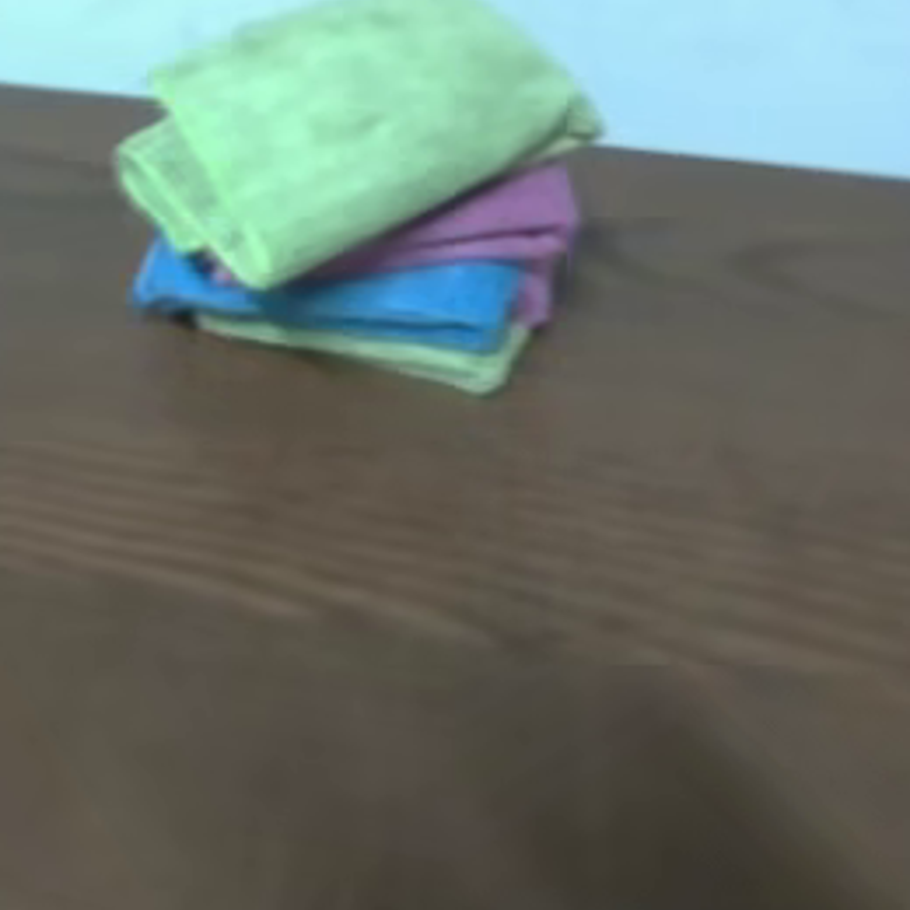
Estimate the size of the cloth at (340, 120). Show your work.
Physical size ~ 16.5 cm
Endpoints: (144, 210), (526, 35)
Size in pixels = sqrt((526 - 144)**2 + (210 - 35)**2) = 420 px
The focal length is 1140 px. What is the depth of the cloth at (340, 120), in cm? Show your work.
Depth = focal length * physical size / size in pixels = 1140 * 16.5 / 420 = 44.8 cm
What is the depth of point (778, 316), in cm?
51.6
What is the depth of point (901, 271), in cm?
55.0
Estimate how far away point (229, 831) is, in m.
0.32
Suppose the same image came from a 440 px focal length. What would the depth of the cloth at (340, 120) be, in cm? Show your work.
Depth = focal length * physical size / size in pixels = 440 * 16.5 / 420 = 17.3 cm
